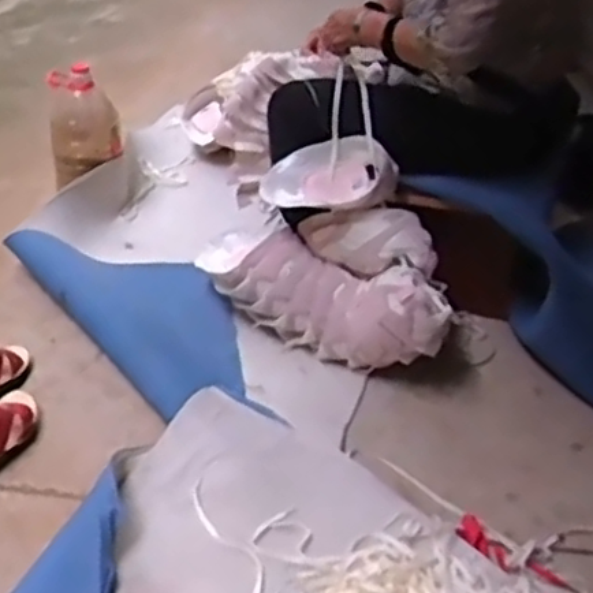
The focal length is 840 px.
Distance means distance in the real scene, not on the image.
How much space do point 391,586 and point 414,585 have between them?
0.03 meters

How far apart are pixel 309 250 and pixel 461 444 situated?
43.7 centimetres

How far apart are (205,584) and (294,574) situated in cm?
11.6

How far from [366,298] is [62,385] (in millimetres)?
552

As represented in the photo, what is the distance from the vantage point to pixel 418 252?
4.781 feet

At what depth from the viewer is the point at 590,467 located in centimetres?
139.4

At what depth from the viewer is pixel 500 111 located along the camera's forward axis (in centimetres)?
159.3

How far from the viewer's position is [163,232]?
1942mm

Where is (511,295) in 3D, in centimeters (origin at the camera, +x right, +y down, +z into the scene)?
(41.3, -0.5, 164.4)

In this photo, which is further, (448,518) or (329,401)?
(329,401)

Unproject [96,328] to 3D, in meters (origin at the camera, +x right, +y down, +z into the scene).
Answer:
(-0.374, 0.058, 1.557)

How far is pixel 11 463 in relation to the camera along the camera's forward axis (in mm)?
1309

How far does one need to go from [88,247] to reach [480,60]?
3.054 feet

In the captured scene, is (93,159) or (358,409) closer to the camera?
(358,409)

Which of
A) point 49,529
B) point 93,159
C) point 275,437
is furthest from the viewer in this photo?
point 93,159

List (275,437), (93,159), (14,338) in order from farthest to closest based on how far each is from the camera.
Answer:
(93,159) → (14,338) → (275,437)

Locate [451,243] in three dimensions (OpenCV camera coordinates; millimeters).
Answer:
(288, -101, 1581)

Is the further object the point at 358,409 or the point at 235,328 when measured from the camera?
the point at 235,328

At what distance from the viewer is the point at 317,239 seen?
5.154 ft

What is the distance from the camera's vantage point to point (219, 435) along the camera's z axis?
134.3 centimetres

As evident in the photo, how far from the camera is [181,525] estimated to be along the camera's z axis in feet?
3.78

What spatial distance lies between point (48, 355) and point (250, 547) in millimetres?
594

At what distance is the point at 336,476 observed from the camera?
1.31 meters
